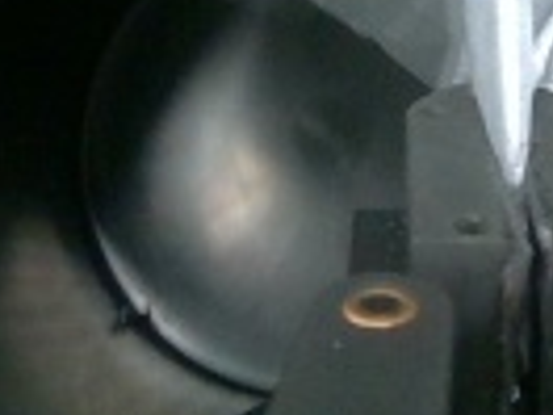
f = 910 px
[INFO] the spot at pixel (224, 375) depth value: 32.2 cm
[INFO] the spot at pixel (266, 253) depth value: 33.2 cm
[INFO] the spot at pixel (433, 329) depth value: 6.9 cm
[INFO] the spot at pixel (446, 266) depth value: 8.0 cm
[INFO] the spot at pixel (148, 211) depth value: 32.7 cm
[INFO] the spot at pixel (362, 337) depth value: 6.9 cm
